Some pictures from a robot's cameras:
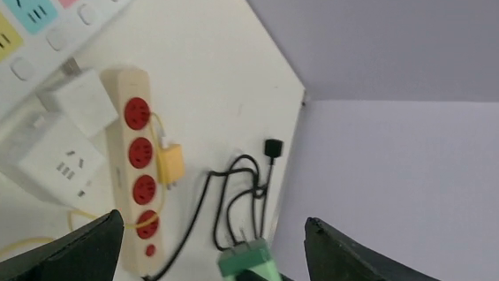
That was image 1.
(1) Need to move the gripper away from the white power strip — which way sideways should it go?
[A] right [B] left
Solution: A
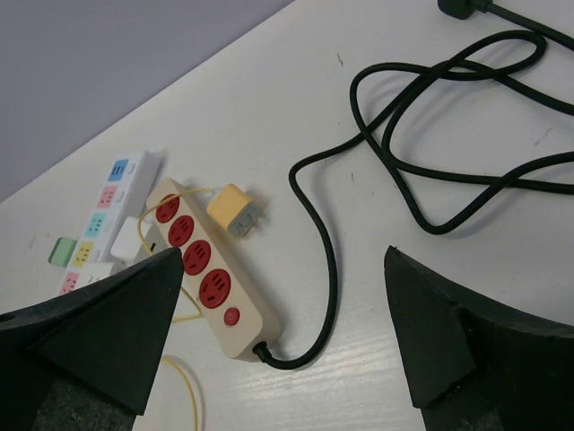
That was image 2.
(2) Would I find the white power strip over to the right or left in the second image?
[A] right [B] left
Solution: B
